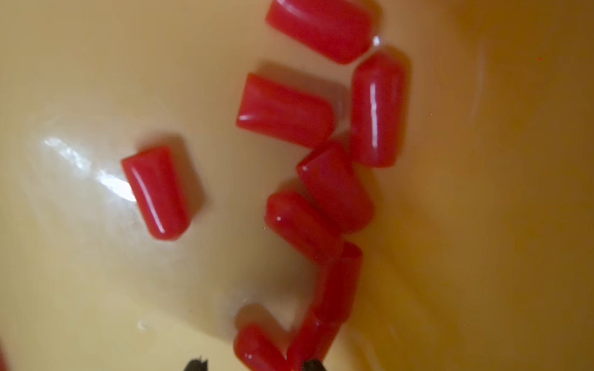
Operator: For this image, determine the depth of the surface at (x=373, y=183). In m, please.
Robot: 0.092
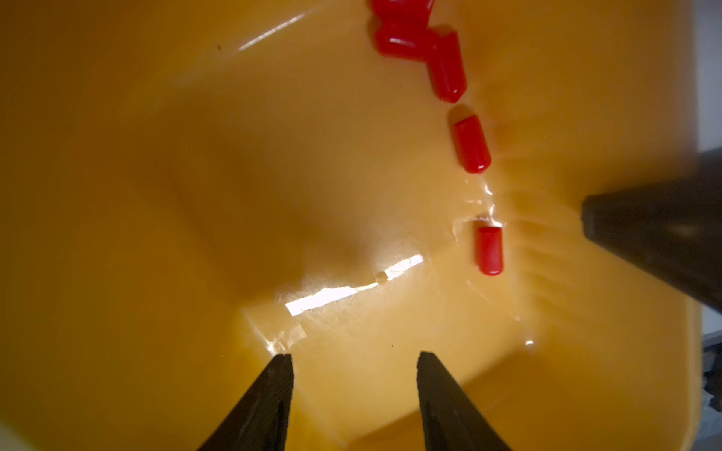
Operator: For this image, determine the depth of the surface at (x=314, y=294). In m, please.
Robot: 0.137
